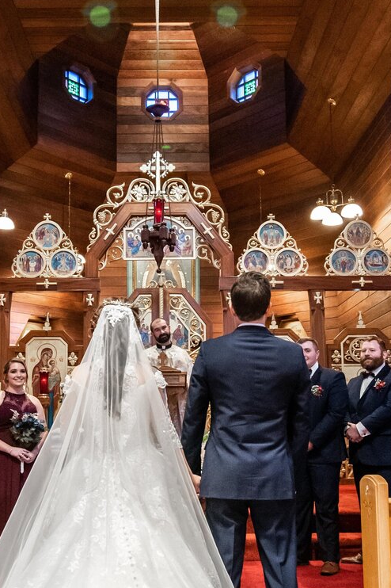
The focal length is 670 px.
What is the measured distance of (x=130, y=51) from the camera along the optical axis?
13.2 meters

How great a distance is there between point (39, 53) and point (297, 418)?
8.57 m

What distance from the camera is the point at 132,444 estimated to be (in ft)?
7.96

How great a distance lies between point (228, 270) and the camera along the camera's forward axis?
25.1 ft

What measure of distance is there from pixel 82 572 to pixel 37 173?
10737mm

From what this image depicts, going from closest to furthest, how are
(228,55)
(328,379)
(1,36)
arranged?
(328,379)
(1,36)
(228,55)

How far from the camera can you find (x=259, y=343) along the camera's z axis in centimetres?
277

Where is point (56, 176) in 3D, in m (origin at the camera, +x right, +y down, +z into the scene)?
(-2.44, -1.95, 12.23)

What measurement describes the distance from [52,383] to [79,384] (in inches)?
247

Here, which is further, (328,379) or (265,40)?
(265,40)

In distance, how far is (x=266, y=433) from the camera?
107 inches

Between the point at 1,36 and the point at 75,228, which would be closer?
the point at 1,36

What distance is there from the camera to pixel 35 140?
37.4 ft

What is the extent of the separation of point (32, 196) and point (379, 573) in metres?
10.7

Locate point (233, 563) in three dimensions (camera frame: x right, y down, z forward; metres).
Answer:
(0.16, 1.15, 2.75)

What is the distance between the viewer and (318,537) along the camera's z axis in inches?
193

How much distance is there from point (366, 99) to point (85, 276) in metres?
4.57

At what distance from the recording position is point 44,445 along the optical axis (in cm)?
257

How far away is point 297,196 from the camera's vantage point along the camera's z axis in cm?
1230

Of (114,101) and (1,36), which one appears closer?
(1,36)

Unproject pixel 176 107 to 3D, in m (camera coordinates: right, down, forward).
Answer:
(-0.38, -3.23, 12.98)

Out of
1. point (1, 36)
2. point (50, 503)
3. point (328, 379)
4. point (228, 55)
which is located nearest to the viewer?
point (50, 503)

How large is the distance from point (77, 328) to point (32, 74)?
16.3 feet
